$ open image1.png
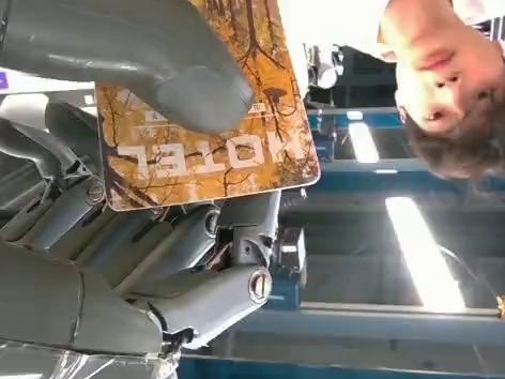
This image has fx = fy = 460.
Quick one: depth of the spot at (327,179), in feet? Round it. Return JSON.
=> {"answer_ft": 13}
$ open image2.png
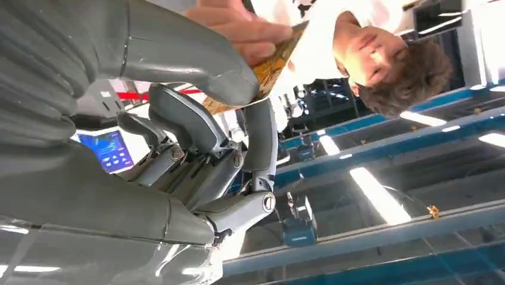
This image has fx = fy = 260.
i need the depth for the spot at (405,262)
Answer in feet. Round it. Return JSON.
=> {"answer_ft": 6}
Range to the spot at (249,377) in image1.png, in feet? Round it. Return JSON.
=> {"answer_ft": 7}
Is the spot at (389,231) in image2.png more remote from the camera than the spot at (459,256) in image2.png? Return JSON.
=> {"answer": true}
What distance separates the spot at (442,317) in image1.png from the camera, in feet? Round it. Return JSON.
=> {"answer_ft": 8}
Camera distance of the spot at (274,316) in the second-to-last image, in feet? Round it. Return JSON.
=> {"answer_ft": 8}
